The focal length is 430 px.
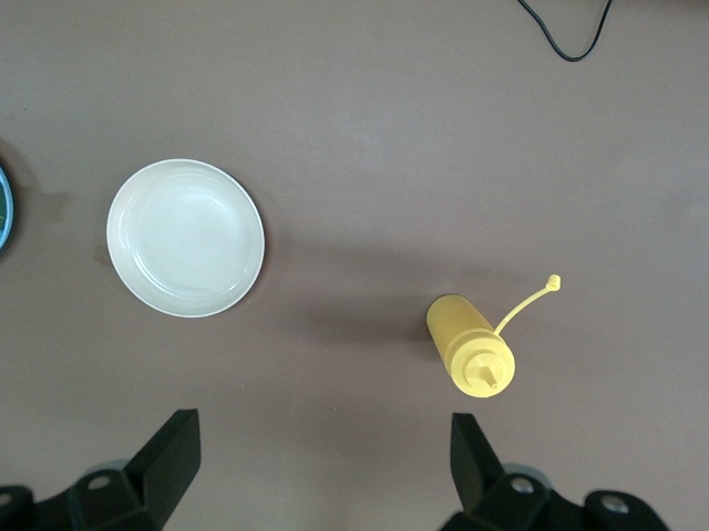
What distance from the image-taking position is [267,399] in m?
0.59

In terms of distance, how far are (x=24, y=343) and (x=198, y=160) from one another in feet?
1.17

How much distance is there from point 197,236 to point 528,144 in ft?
1.41

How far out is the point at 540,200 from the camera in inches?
21.01

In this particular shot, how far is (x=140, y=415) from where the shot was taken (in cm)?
60.2

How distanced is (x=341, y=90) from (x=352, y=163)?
87 millimetres

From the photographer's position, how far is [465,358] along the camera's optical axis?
0.40m

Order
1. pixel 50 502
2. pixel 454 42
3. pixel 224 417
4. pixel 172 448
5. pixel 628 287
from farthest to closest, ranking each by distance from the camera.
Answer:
pixel 224 417
pixel 628 287
pixel 454 42
pixel 172 448
pixel 50 502

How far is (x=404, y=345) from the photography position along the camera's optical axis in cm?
57.2

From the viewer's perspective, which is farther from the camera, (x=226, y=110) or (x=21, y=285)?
(x=21, y=285)

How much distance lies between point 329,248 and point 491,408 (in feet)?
1.02

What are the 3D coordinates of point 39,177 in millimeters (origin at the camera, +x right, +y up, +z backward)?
(-409, 116, -546)

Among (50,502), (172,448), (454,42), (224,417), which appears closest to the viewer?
(50,502)

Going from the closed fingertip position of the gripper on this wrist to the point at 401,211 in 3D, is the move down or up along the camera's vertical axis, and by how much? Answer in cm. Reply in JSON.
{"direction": "up", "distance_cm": 13.0}

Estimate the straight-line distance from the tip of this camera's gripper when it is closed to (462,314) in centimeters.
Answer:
33.1

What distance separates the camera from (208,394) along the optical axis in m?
0.59

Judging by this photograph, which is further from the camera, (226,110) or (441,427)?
(441,427)

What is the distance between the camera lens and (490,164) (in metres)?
0.53

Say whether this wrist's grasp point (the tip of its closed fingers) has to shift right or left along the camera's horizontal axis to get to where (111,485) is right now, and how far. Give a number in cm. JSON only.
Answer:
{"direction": "left", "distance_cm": 5.0}

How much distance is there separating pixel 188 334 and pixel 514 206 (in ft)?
1.50

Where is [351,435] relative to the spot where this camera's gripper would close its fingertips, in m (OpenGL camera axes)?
(0.003, -0.176, -0.436)

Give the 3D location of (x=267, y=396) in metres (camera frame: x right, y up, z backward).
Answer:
(-0.124, -0.179, -0.591)

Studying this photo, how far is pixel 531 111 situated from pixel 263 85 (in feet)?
1.07

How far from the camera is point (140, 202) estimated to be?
536mm

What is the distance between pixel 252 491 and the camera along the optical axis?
0.62 meters

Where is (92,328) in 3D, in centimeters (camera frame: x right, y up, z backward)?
(-36.1, -8.3, -58.0)

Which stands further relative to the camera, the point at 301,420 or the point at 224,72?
the point at 301,420
